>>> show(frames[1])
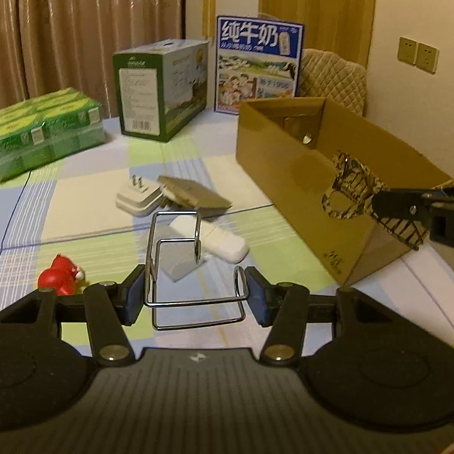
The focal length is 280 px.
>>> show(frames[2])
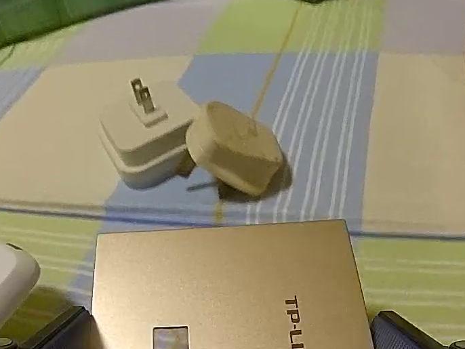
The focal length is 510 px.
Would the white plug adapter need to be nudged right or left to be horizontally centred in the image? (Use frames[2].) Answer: right
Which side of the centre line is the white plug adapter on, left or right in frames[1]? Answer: left
